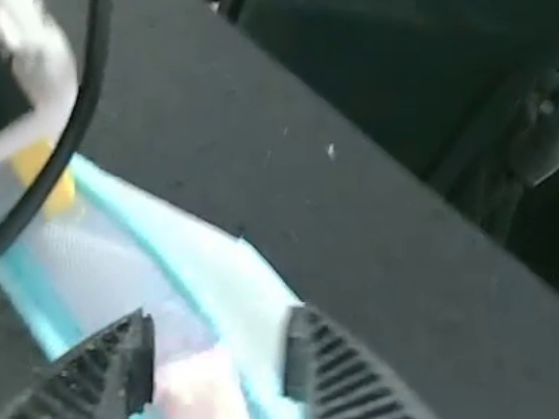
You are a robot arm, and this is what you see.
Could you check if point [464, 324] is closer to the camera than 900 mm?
yes
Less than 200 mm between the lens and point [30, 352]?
no
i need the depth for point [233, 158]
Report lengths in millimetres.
390 mm
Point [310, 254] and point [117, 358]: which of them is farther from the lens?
point [310, 254]
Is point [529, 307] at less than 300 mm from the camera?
no
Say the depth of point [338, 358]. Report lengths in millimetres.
111 mm
